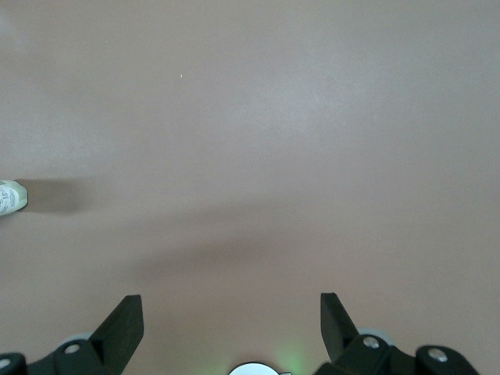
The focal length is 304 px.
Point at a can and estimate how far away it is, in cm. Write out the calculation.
Pixel: (12, 198)
Endpoints: (14, 180), (14, 212)
Apparent size = 212 - 180 = 32 px
Physical size ~ 7.1 cm
Depth = focal length * physical size / apparent size = 304 * 7.1 / 32 = 67.5 cm
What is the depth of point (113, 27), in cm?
62.8
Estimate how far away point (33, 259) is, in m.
0.706
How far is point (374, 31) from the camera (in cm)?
61.7
